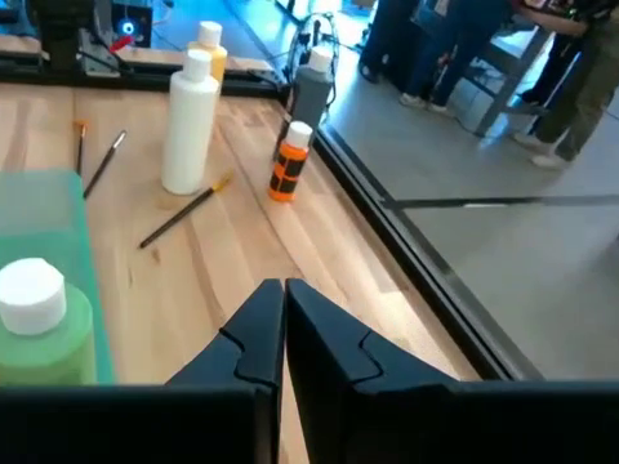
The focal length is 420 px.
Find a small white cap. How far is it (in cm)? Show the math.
Position in the image: (29, 282)
Opposite edges: (29, 258), (29, 334)
Size in the image = 334 - 258 = 76 px
Physical size ≈ 3.3 cm
Depth = focal length * physical size / size in the image = 420 * 3.3 / 76 = 18.2 cm
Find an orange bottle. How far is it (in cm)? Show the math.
Position in the image: (293, 155)
Opposite edges: (277, 200), (303, 123)
Size in the image = sqrt((303 - 277)^2 + (200 - 123)^2) = 81 px
Physical size ≈ 10.2 cm
Depth = focal length * physical size / size in the image = 420 * 10.2 / 81 = 52.9 cm
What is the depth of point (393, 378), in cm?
6.0
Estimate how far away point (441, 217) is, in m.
2.214
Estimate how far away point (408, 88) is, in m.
3.392
